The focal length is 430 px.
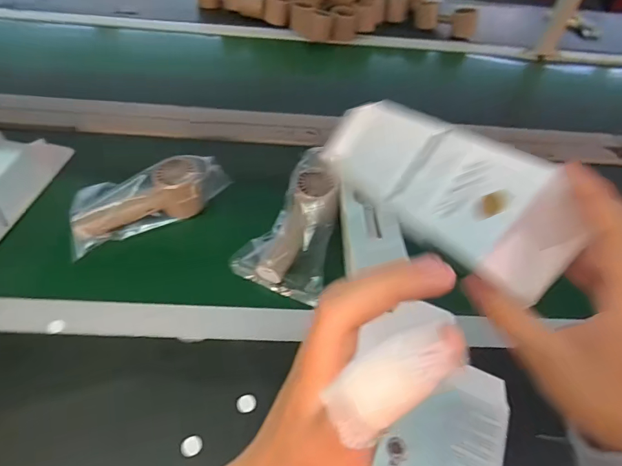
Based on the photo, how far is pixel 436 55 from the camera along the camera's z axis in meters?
1.099

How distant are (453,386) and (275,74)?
101.5 cm

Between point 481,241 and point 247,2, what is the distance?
38.92 inches

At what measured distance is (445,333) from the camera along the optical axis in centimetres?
11.8

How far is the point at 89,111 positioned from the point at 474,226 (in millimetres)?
742

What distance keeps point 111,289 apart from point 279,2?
0.717 meters

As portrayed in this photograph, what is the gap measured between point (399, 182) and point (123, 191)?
14.79 inches

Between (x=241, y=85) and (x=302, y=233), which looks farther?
(x=241, y=85)

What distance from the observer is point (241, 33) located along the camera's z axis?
1.074 m

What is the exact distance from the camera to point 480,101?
1168 millimetres

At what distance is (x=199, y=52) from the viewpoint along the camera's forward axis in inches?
48.88

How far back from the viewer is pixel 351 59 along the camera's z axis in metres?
1.098

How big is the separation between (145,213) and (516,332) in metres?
0.434

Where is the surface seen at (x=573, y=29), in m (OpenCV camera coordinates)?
(0.693, -0.538, 1.168)

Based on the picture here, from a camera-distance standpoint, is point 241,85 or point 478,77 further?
point 241,85

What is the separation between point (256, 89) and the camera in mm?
1254

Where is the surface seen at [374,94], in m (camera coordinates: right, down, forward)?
(0.169, -0.373, 1.172)

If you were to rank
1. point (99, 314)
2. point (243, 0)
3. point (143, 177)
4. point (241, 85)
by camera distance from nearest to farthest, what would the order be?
point (99, 314) → point (143, 177) → point (243, 0) → point (241, 85)

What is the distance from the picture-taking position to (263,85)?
4.030 feet

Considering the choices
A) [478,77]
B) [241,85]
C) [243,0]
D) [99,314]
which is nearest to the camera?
[99,314]

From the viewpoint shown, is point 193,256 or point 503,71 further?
point 503,71

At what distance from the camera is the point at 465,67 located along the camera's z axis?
3.642ft

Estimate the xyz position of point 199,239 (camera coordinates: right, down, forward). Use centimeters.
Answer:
(-21.5, 1.3, 82.4)
